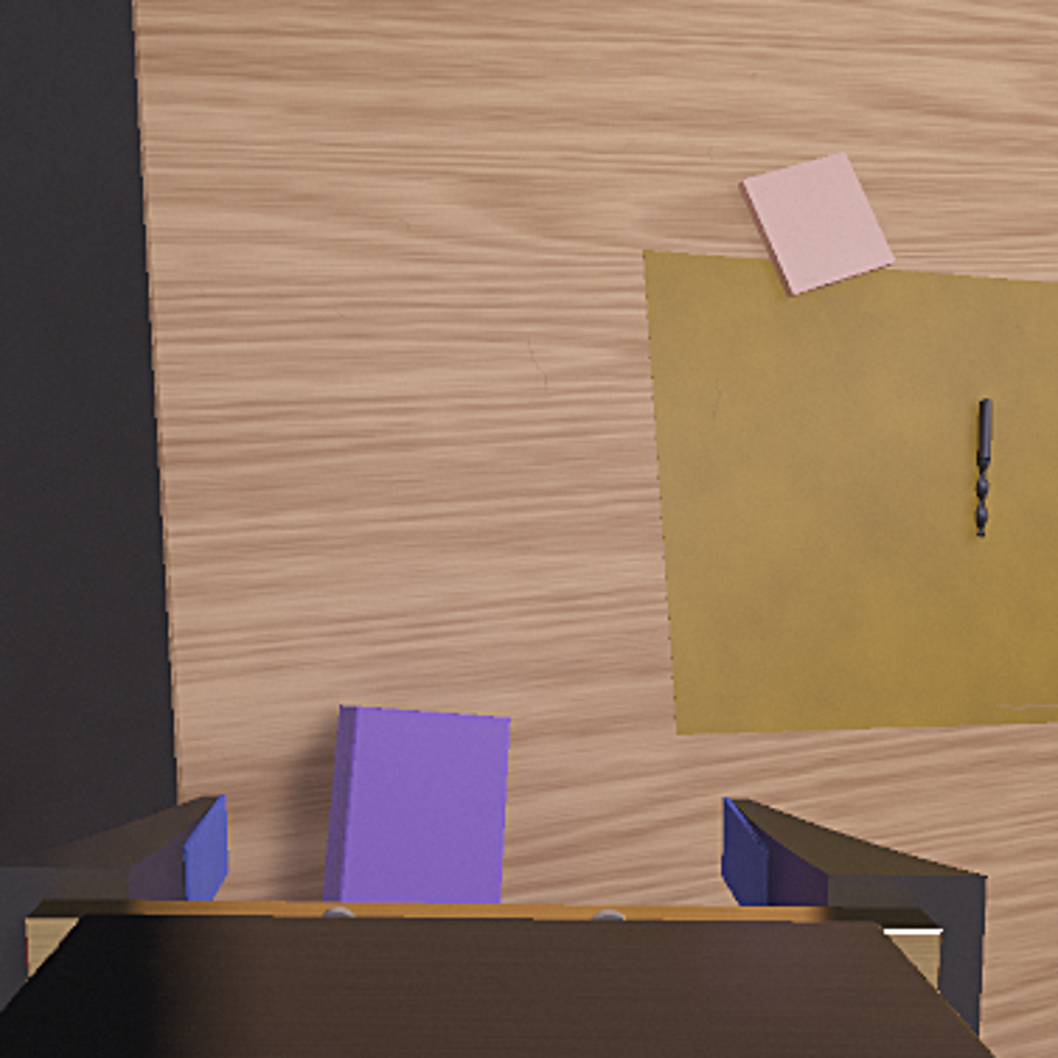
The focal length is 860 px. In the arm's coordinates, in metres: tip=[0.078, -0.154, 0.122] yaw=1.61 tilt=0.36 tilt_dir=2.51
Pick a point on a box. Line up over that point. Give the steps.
Box: at (416, 806)
Spot straight below the gripper: (390, 780)
Error right in the picture ≈ 0.009 m
Error up in the picture ≈ -0.007 m
Picture right, in the arm's axes = (cos(yaw), sin(yaw)) = (cos(1.61), sin(1.61)) = (-0.039, 0.999)
Picture up, in the arm's axes = (-sin(yaw), cos(yaw)) = (-0.999, -0.039)
Move = error right · picture right + error up · picture up = 0.009 · (-0.039, 0.999) + (-0.007) · (-0.999, -0.039) = (0.007, 0.009) m
Goal = tip + move = (0.078, -0.154) + (0.007, 0.009) = (0.085, -0.145) m
Length of the move = √(0.007² + 0.009²) = 0.011 m
Lined up before the move (within 0.02 m)? 0.011 < 0.02, so yes
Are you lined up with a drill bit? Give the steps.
Drill bit: at (983, 461)
Spot straight below the gripper: (390, 780)
Error right in the picture ≈ 0.280 m
Error up in the picture ≈ 0.132 m
Picture right, in the arm's axes = (cos(yaw), sin(yaw)) = (cos(1.61), sin(1.61)) = (-0.039, 0.999)
Picture up, in the arm's axes = (-sin(yaw), cos(yaw)) = (-0.999, -0.039)
Move = error right · picture right + error up · picture up = 0.280 · (-0.039, 0.999) + 0.132 · (-0.999, -0.039) = (-0.143, 0.275) m
Goal = tip + move = (0.078, -0.154) + (-0.143, 0.275) = (-0.065, 0.121) m
Length of the move = √((-0.143)² + 0.275²) = 0.310 m
Lined up (within 0.02 m)? 0.310 ≥ 0.02, so no
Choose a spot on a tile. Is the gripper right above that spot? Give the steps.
Tile: at (815, 223)
Spot straight below the gripper: (390, 780)
Error right in the picture ≈ 0.205 m
Error up in the picture ≈ 0.242 m
Picture right, in the arm's axes = (cos(yaw), sin(yaw)) = (cos(1.61), sin(1.61)) = (-0.039, 0.999)
Picture up, in the arm's axes = (-sin(yaw), cos(yaw)) = (-0.999, -0.039)
Move = error right · picture right + error up · picture up = 0.205 · (-0.039, 0.999) + 0.242 · (-0.999, -0.039) = (-0.250, 0.195) m
Goal = tip + move = (0.078, -0.154) + (-0.250, 0.195) = (-0.172, 0.041) m
Length of the move = √((-0.250)² + 0.195²) = 0.317 m
Lined up (within 0.02 m)? 0.317 ≥ 0.02, so no
